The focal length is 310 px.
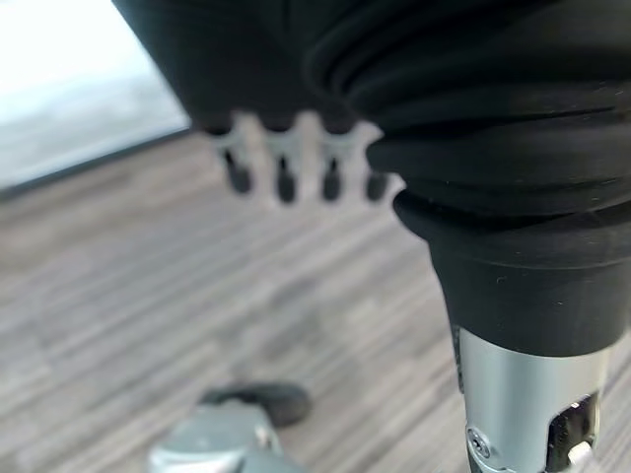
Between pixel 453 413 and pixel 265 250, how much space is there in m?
0.45

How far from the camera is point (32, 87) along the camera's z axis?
61.3cm

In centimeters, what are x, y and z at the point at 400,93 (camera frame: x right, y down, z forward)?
(1.8, -3.7, 7.0)

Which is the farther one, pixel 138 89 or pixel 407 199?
pixel 138 89

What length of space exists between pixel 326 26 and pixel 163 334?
0.56 meters

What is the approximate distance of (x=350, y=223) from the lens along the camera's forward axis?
66.8 cm

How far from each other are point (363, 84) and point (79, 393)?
23.96 inches

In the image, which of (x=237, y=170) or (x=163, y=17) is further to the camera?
(x=237, y=170)

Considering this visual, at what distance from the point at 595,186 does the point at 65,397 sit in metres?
0.65

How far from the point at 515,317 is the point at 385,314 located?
52.3cm

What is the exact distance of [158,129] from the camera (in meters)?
0.65

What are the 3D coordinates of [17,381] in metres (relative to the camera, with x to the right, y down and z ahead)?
(-0.464, 0.195, 0.465)

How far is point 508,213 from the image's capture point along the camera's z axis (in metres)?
0.07

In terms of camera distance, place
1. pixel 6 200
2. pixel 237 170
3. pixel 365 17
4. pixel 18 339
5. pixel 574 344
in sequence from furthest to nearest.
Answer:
pixel 6 200 → pixel 18 339 → pixel 237 170 → pixel 574 344 → pixel 365 17

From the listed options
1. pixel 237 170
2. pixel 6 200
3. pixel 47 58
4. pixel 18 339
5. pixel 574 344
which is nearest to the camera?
pixel 574 344

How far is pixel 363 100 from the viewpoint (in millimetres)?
78

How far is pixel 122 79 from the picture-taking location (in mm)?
666

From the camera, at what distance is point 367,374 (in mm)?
549

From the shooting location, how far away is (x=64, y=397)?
468 mm

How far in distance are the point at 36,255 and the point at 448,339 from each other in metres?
0.76

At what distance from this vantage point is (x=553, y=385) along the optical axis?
95 mm

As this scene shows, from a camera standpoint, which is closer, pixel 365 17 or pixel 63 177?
pixel 365 17

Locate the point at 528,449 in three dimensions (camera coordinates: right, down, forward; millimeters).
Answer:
(88, 83, 131)
